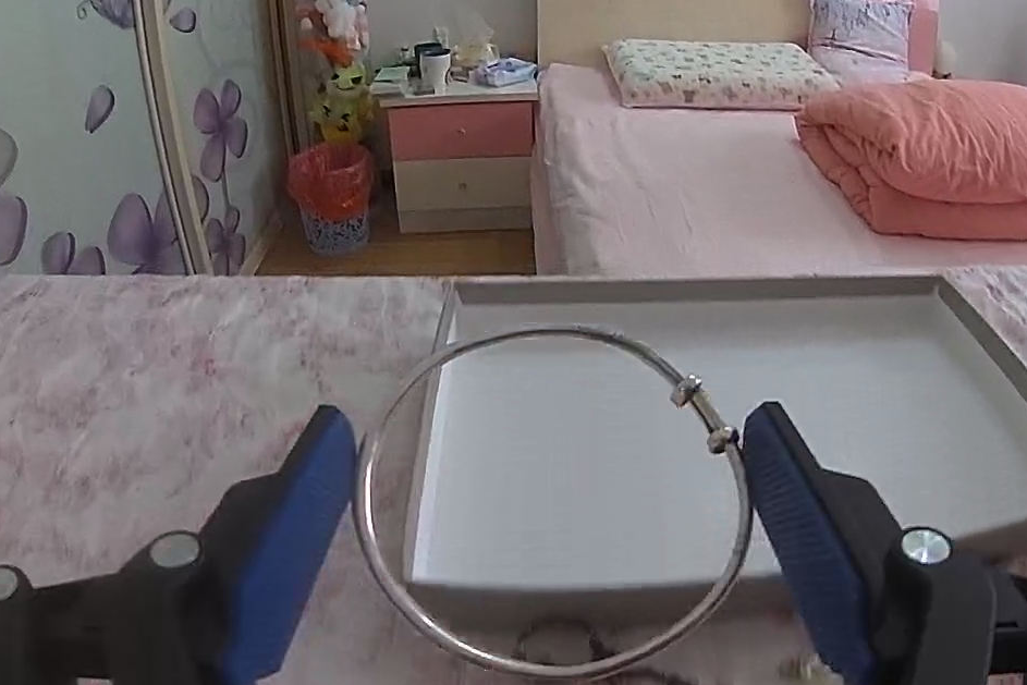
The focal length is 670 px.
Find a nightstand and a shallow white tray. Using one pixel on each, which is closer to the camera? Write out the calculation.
Nightstand: pixel (460, 149), depth ≈ 198.6 cm
Shallow white tray: pixel (563, 489), depth ≈ 29.4 cm
Comparison: 29.4 < 198.6
Closer to the camera: shallow white tray
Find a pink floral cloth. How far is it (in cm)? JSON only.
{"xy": [78, 420], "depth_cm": 31.2}
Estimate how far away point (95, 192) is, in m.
1.106
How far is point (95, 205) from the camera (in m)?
1.111
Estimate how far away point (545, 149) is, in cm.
171.1
